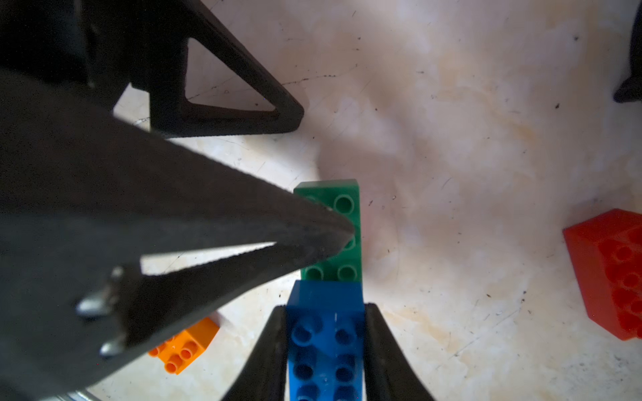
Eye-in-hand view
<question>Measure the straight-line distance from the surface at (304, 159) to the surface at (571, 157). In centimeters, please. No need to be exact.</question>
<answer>16cm</answer>
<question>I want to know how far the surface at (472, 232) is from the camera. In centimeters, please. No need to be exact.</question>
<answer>14cm</answer>
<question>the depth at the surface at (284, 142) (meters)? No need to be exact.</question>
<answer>0.14m</answer>
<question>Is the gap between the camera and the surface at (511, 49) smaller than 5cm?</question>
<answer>No</answer>
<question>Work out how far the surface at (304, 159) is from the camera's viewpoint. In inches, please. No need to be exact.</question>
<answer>6in</answer>
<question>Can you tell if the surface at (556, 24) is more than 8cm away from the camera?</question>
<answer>Yes</answer>
